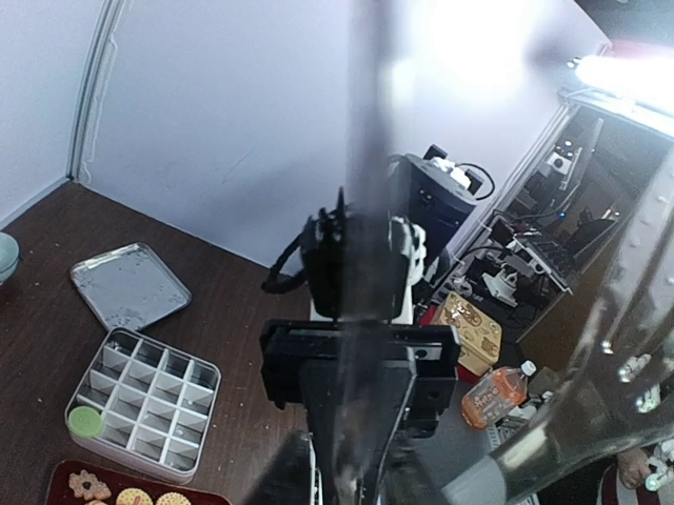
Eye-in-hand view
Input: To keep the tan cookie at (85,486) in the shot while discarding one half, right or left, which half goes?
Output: right
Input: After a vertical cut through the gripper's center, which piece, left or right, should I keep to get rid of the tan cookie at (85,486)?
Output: right
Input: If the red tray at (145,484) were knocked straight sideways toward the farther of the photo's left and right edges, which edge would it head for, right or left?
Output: right
